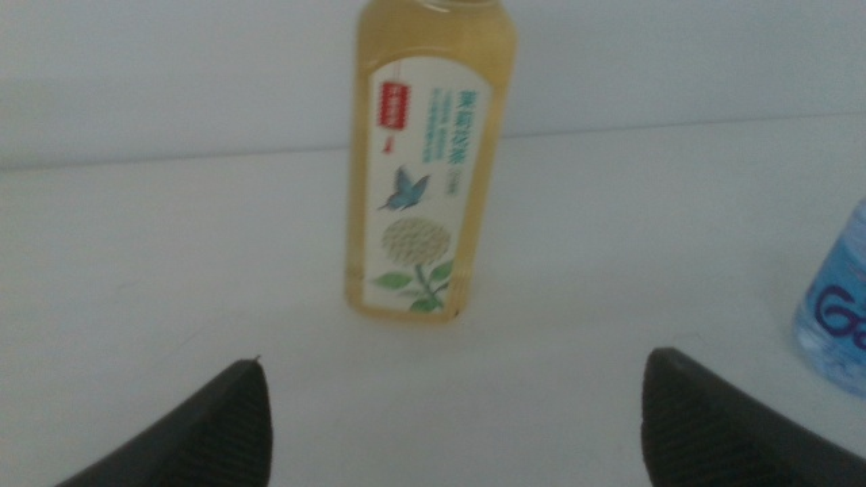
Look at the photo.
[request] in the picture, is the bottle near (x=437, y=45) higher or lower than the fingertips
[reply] higher
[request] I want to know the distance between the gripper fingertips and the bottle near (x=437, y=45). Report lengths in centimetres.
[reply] approximately 13.3 centimetres
